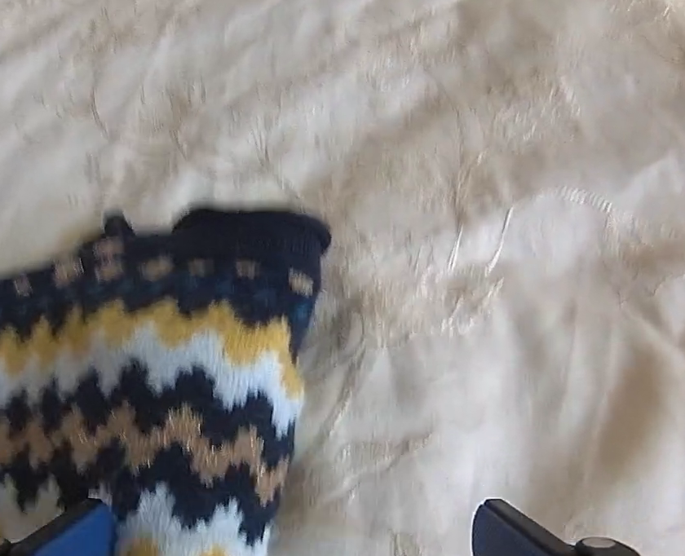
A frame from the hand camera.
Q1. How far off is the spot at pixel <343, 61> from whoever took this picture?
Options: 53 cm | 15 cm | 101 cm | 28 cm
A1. 28 cm

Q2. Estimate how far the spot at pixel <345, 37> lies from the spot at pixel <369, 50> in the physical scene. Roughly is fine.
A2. 2 cm.

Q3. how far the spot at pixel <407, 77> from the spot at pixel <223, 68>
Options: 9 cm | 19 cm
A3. 9 cm

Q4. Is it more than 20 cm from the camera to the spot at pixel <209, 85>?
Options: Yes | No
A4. Yes

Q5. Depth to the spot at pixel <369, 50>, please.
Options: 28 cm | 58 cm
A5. 28 cm

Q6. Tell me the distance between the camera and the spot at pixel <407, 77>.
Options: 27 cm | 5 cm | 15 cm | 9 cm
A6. 27 cm

